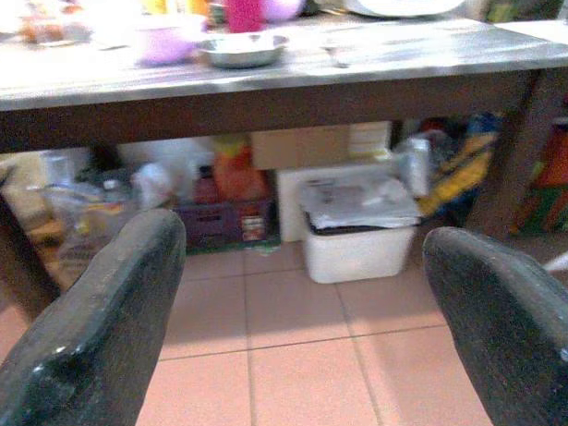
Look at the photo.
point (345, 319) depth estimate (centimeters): 106.6
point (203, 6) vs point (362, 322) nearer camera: point (203, 6)
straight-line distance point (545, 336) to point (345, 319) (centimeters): 105.3
